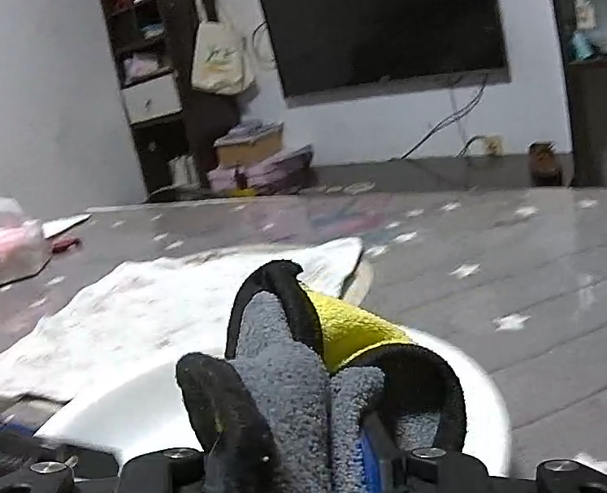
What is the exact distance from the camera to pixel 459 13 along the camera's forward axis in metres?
2.23

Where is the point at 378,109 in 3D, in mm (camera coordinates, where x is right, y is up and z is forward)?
(325, 601, 2597)

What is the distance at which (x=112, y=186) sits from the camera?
109.63 inches

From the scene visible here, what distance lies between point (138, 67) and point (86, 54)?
0.879ft

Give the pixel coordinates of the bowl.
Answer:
(477,395)

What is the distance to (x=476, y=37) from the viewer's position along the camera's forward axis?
2242 millimetres

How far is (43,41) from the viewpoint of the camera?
2.42m

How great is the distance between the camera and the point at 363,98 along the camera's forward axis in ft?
8.56

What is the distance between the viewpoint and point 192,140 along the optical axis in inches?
109.70

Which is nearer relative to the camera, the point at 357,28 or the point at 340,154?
the point at 357,28

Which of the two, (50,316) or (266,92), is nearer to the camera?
(50,316)

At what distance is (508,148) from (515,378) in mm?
2211

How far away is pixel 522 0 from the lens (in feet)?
6.93

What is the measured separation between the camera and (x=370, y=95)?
2588mm

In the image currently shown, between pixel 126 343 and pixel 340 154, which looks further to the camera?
pixel 340 154

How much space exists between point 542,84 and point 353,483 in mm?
2400

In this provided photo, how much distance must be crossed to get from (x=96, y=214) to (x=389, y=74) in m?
1.77

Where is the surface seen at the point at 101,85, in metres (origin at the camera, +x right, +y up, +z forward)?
(-0.961, 0.773, 2.718)
